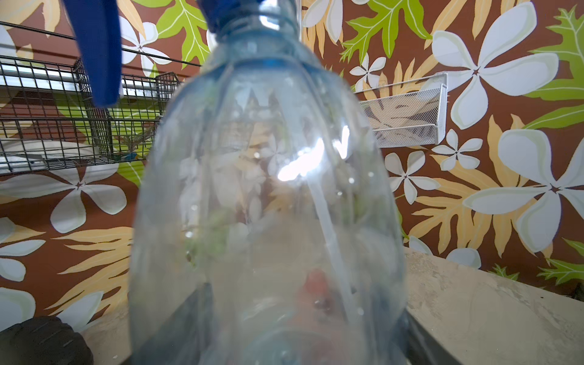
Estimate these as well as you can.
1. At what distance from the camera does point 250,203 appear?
133mm.
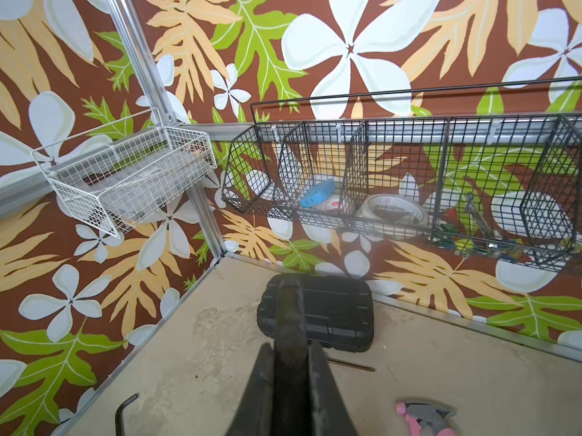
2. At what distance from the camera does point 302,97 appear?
445mm.
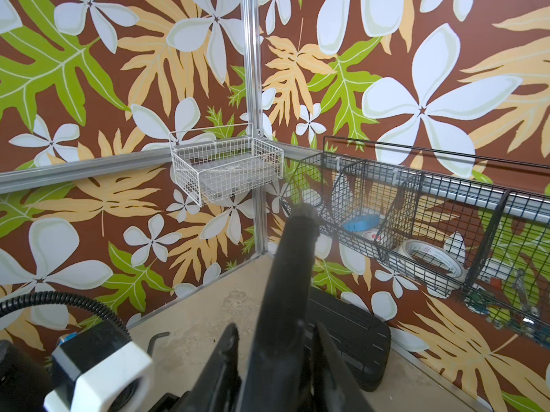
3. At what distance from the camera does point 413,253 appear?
399mm.
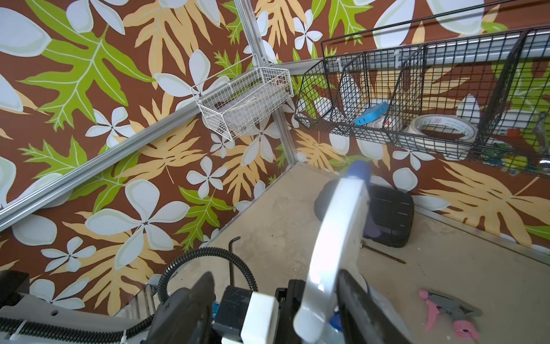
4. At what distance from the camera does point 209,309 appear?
88mm.
